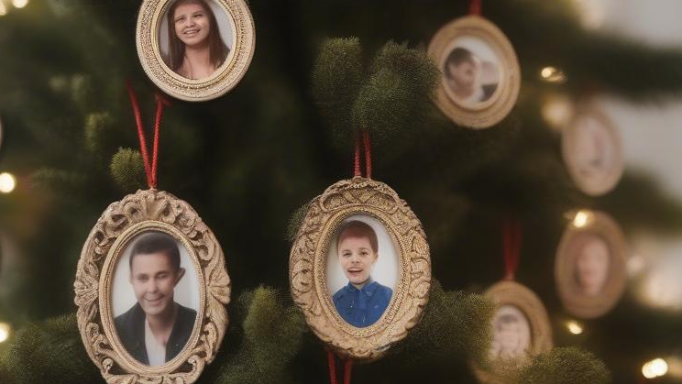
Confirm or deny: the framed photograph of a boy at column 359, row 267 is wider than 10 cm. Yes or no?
no

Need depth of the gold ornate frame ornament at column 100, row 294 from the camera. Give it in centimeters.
61.1 cm, roughly.

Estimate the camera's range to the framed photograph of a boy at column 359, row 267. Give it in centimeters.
Approximately 60.8 cm.

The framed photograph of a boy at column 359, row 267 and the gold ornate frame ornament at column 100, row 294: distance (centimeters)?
Approximately 11.7 cm.

